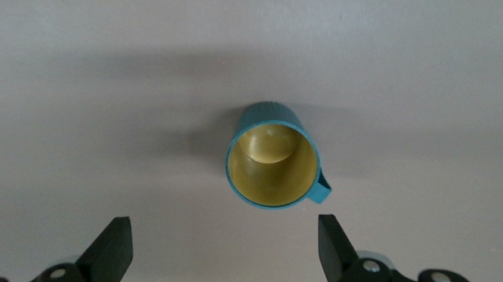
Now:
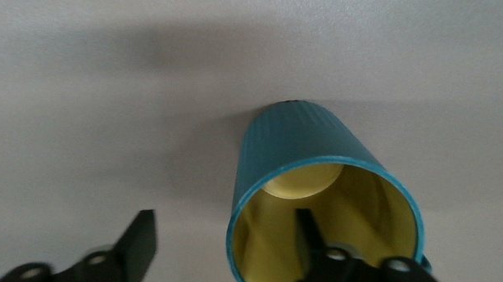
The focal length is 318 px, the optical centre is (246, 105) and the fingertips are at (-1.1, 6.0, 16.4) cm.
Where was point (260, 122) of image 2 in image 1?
[248, 111]
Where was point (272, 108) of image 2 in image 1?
[256, 104]
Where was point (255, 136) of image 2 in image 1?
[243, 117]
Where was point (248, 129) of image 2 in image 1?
[241, 116]
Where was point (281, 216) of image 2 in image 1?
[257, 169]
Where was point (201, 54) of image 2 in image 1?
[216, 70]
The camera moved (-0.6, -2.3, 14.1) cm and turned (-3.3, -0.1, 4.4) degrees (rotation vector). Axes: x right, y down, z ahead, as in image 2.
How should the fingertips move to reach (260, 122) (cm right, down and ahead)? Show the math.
Same point in image 1: (248, 111)
Lens distortion: small
Without the rotation = (248, 111) rotated by (3.3, 0.1, -4.4) degrees = (248, 93)
Parallax in y = 93 − 122 = -29 px
Pixels from centre = 93 − 105 = -12 px
Depth = (focal length × move down − pixels from centre × move ahead) ÷ parallax = (318 × (-2.3) − (-12) × 14.1) ÷ (-29) = (-731.4 − (-169.2)) ÷ (-29) = -562.2 ÷ (-29) = 19.4 cm
Right of the camera = (x − centre x) × depth ÷ focal length = (260 − 246) × 19.4 ÷ 318 = 0.9 cm
Down from the camera = (y − centre y) × depth ÷ focal length = (122 − 105) × 19.4 ÷ 318 = 1.0 cm
From the fingertips = (right, down, depth) − fingertips = (0.9, 1.0, 19.4) − (-1.1, 6.0, 16.4) = (2.0, -5.0, 3.0) cm
If I closed now, would that point be between the fingertips? no
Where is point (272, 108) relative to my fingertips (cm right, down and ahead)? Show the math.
Same point in image 1: (256, 104)
Lens distortion: small
Without the rotation = (256, 104) rotated by (3.3, 0.1, -4.4) degrees = (256, 85)
Parallax in y = 85 − 108 = -23 px
Pixels from centre = 85 − 105 = -20 px
Depth = (focal length × move down − pixels from centre × move ahead) ÷ parallax = (318 × (-2.3) − (-20) × 14.1) ÷ (-23) = (-731.4 − (-282)) ÷ (-23) = -449.4 ÷ (-23) = 19.5 cm
Right of the camera = (x − centre x) × depth ÷ focal length = (272 − 246) × 19.5 ÷ 318 = 1.6 cm
Down from the camera = (y − centre y) × depth ÷ focal length = (108 − 105) × 19.5 ÷ 318 = 0.2 cm
From the fingertips = (right, down, depth) − fingertips = (1.6, 0.2, 19.5) − (-1.1, 6.0, 16.4) = (2.7, -5.8, 3.1) cm
If I closed now, would that point be between the fingertips? no
